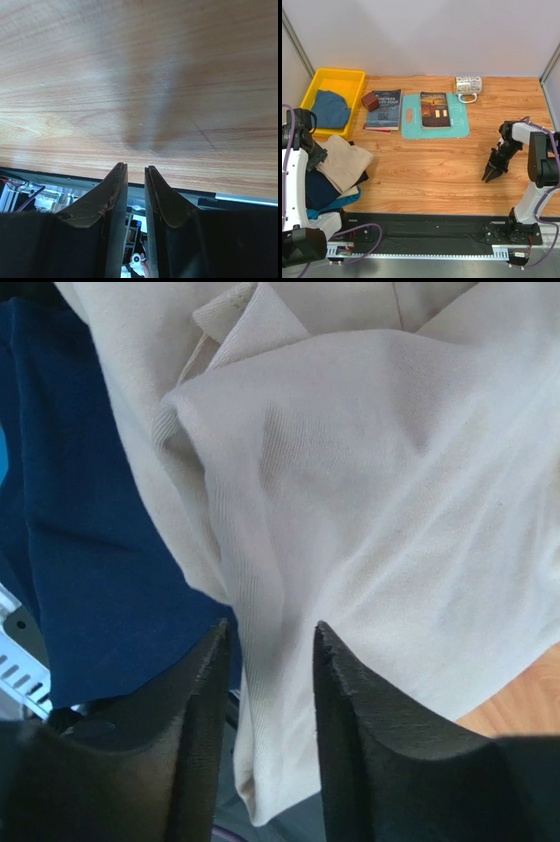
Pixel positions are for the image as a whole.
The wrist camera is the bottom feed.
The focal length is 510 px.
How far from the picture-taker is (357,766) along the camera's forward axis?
0.211 ft

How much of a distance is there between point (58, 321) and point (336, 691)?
0.236 m

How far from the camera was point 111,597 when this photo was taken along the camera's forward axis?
282 mm

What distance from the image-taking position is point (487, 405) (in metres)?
0.193

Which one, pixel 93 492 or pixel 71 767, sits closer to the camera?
pixel 71 767

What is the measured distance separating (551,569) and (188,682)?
0.199 m

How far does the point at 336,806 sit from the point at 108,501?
0.218 meters

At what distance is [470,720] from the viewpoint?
399 millimetres

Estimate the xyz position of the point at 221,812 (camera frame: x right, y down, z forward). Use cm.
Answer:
(-5.1, 21.4, 42.7)

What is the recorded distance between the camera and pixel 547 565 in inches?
9.17

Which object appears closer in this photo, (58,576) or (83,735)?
(83,735)

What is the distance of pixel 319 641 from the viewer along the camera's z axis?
0.415 ft

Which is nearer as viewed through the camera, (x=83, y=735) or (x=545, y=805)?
(x=545, y=805)

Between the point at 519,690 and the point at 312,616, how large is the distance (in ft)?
0.939

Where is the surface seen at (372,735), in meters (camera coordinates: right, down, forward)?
(0.013, 0.025, 0.071)

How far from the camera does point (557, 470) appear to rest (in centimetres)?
22.8

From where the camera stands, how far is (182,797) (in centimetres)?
6.6
